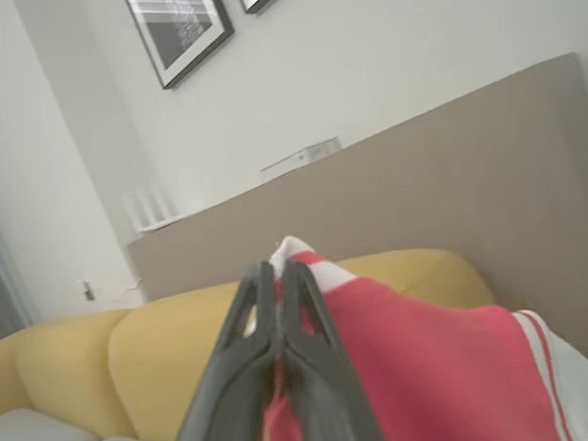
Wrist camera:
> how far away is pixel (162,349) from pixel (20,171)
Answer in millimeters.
1611 millimeters
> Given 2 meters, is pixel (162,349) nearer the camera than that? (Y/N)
Y
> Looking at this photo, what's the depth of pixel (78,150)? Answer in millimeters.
1763 millimeters
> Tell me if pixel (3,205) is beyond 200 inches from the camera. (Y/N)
N
